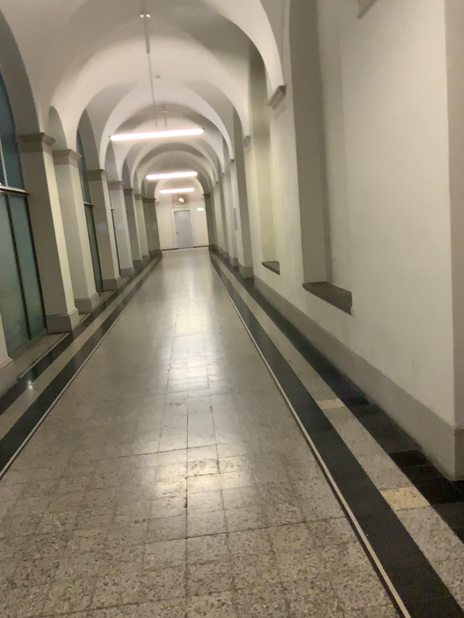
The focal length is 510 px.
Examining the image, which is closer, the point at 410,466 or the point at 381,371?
the point at 410,466

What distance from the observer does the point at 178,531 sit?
256 centimetres

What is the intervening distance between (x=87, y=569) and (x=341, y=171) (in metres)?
3.44

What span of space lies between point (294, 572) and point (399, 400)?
1.70 metres

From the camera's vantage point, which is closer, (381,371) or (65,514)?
(65,514)

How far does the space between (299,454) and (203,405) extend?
121 cm

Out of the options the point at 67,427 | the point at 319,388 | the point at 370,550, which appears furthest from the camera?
the point at 319,388

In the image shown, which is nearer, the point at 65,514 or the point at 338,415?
the point at 65,514

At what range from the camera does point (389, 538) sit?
2.36 metres

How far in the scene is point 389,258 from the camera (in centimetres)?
342

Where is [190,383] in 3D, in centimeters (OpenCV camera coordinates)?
(-38, 77, 482)

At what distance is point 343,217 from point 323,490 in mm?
2374

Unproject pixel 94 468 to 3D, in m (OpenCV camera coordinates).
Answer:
(-0.89, 1.08, 3.32)

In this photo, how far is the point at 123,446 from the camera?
3.62 m

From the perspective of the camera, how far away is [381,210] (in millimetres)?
3453

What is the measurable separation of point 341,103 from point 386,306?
1745 millimetres

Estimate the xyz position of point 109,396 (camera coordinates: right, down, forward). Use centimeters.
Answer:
(-112, 86, 470)

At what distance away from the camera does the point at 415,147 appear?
284 cm

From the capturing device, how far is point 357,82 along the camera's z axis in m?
3.66

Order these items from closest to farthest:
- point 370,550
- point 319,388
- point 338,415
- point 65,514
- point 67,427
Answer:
point 370,550 → point 65,514 → point 338,415 → point 67,427 → point 319,388

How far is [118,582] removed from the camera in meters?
2.24

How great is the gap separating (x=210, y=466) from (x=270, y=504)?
0.61 m

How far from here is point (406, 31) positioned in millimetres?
2824
